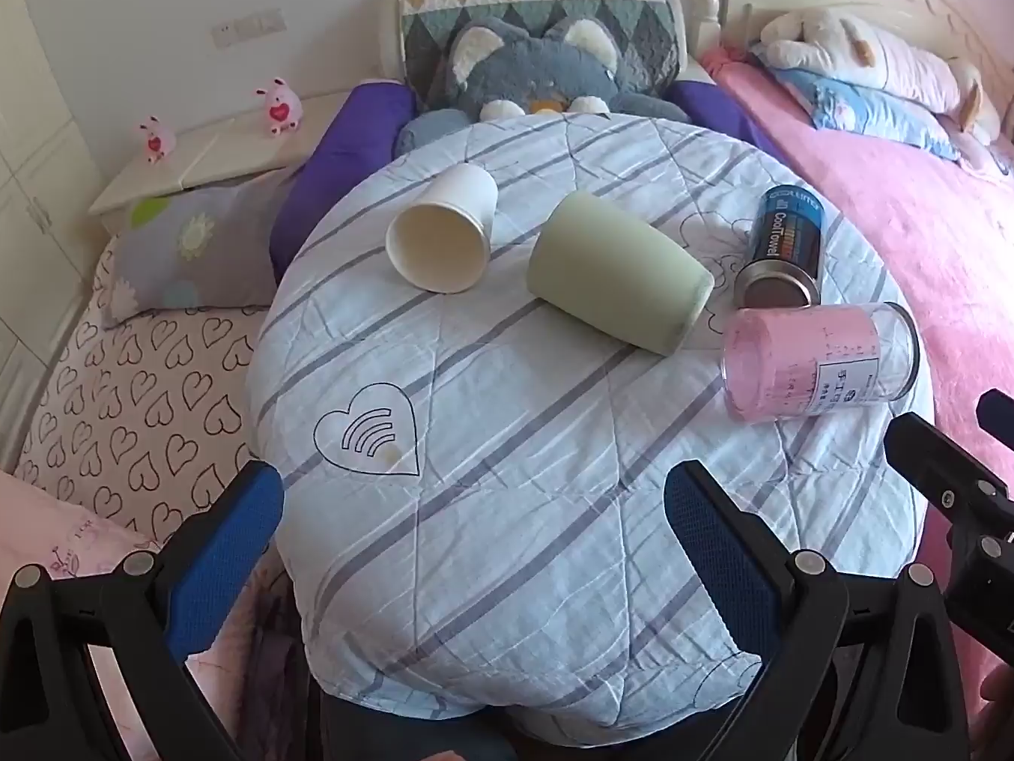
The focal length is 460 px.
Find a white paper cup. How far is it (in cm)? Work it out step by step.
Location: (443, 228)
Edges: (417, 196), (487, 266)
Size in the image = √((487 − 417)² + (266 − 196)²) = 99 px
Physical size ≈ 6.7 cm
Distance = focal length × physical size ÷ size in the image = 460 × 6.7 ÷ 99 = 31.1 cm
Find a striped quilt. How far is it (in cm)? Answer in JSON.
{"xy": [518, 452], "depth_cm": 25.3}
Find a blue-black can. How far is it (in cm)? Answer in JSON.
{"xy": [785, 247], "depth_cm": 25.1}
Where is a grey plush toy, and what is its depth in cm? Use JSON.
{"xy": [524, 71], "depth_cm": 85.8}
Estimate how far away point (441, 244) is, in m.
0.320
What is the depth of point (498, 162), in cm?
44.2
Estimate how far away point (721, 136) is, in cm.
45.2
